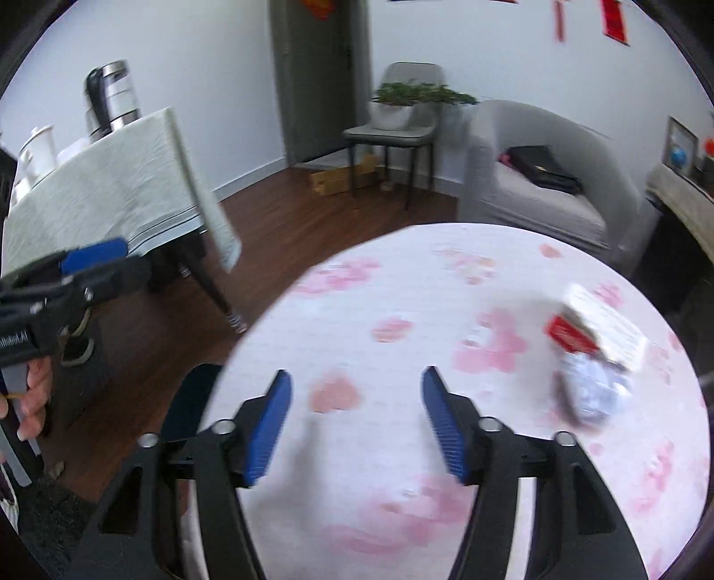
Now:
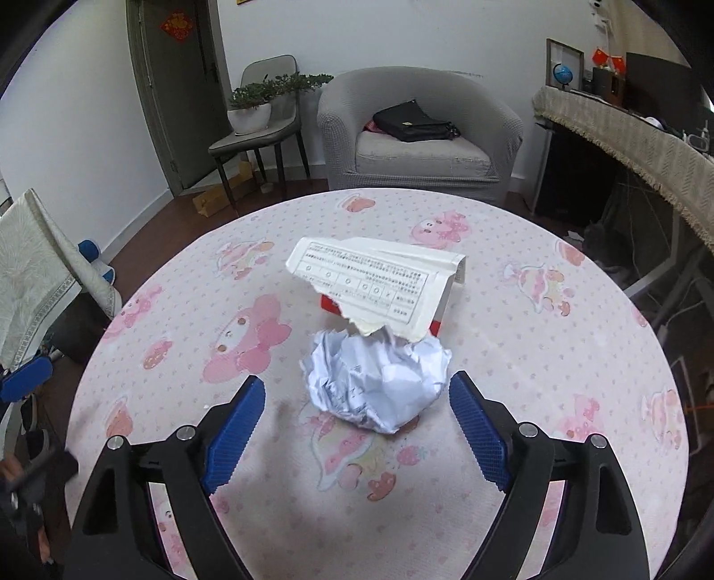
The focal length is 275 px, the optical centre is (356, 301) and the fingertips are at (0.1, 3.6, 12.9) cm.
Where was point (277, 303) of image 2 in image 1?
[511, 317]
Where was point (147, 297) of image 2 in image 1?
[360, 267]
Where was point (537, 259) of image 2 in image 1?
[654, 337]
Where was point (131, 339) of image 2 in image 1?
[346, 304]
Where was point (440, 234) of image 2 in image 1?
[605, 298]
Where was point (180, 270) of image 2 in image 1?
[400, 253]
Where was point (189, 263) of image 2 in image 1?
[408, 250]
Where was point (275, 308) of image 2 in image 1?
[511, 322]
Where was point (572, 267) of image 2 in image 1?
[673, 351]
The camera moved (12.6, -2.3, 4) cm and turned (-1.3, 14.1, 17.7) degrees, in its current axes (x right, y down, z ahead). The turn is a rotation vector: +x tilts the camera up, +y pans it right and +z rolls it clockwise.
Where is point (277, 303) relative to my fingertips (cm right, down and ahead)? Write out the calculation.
In image 1: (511, 317)
Lens distortion: too large to triangulate
Estimated depth: about 18.1 cm
Right of the camera = (x - centre x) * depth / focal length = (277 - 356) * 18.1 / 275 = -5.2 cm
Down from the camera = (y - centre y) * depth / focal length = (303 - 301) * 18.1 / 275 = 0.1 cm
From the fingertips = (right, down, depth) - fingertips = (-5.2, 0.1, 18.1) - (0.1, 3.6, 12.9) = (-5.3, -3.5, 5.2) cm
If I closed now, would that point be between the fingertips? no
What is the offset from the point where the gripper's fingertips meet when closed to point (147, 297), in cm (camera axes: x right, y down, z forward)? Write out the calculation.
In image 1: (360, 267)
Lens distortion: too large to triangulate
Estimated depth: about 19.9 cm
Right of the camera: about -19.3 cm
Down from the camera: about -0.3 cm
From the fingertips = (right, down, depth) - fingertips = (-19.3, -0.3, 19.9) - (0.1, 3.6, 12.9) = (-19.4, -3.9, 7.0) cm
If I closed now, would that point be between the fingertips? no
